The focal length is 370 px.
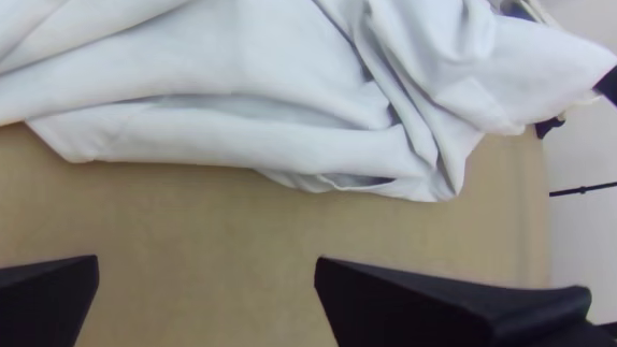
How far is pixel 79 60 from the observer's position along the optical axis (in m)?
0.149

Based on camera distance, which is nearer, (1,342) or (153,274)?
(1,342)

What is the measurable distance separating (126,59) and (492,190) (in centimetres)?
49.4

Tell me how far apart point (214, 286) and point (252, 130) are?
0.097m

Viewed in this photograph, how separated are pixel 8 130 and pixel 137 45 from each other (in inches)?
3.35

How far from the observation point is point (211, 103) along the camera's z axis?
0.197m

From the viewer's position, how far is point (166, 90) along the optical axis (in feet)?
0.569

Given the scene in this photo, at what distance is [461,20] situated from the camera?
10.24 inches

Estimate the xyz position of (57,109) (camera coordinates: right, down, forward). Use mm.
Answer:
(-117, -32, 145)

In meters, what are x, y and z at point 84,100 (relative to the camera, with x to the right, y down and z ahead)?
(-0.105, -0.036, 0.151)

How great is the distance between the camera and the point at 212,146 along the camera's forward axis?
0.183 meters

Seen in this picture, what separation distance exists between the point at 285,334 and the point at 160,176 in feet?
0.451

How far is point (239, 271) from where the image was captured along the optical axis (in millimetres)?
225

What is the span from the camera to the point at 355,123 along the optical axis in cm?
26.2

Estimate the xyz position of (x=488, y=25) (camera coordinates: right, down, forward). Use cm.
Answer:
(15.5, -11.5, 26.1)

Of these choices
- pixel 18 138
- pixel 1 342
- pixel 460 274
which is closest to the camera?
pixel 1 342

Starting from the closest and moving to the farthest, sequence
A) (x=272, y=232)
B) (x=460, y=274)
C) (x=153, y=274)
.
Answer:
1. (x=153, y=274)
2. (x=272, y=232)
3. (x=460, y=274)

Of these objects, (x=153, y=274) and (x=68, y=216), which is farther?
(x=153, y=274)

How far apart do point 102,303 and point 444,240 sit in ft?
1.103

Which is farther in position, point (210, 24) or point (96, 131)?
point (210, 24)

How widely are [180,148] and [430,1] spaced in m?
0.216

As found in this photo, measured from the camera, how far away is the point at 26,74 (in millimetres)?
136

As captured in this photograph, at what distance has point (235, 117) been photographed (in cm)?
19.2
